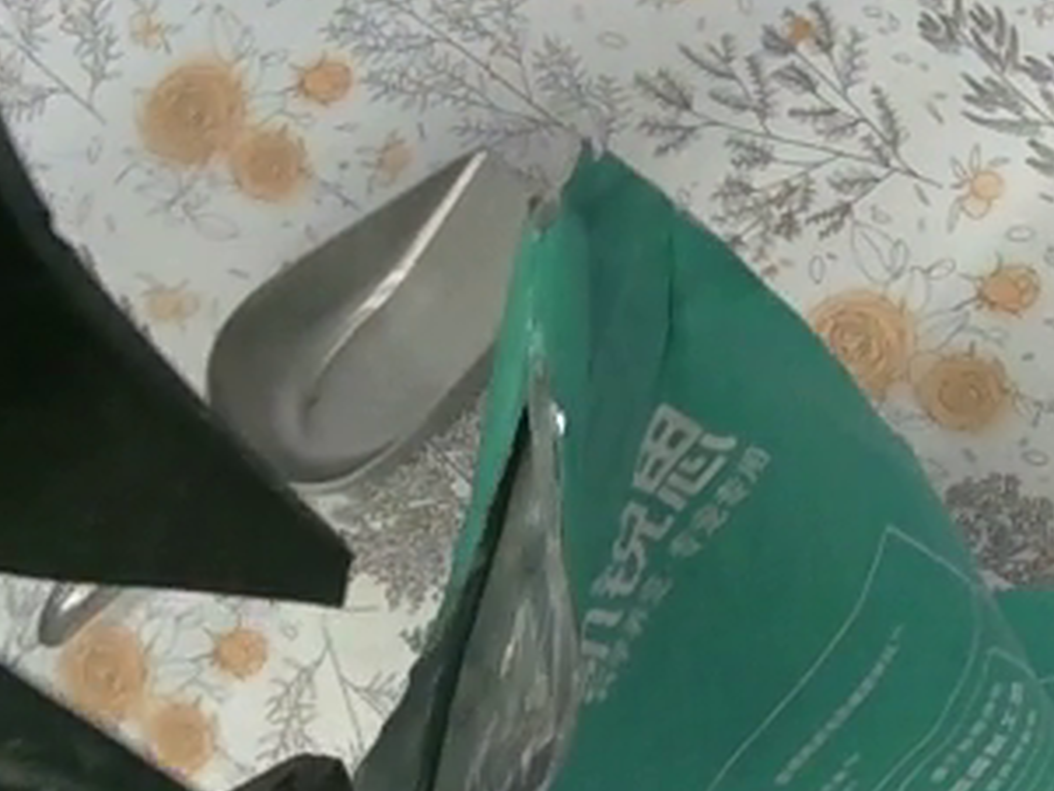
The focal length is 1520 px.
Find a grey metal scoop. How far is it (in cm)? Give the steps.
Location: (351, 344)
Endpoints: (337, 237), (457, 410)
Apparent span = √((457 - 337)² + (410 - 237)²) = 211 px
Physical span ≈ 7.5 cm
Distance = focal length · physical span / apparent span = 1520 · 7.5 / 211 = 54.0 cm
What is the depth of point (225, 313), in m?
0.575
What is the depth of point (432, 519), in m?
0.548
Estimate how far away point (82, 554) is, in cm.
27.0
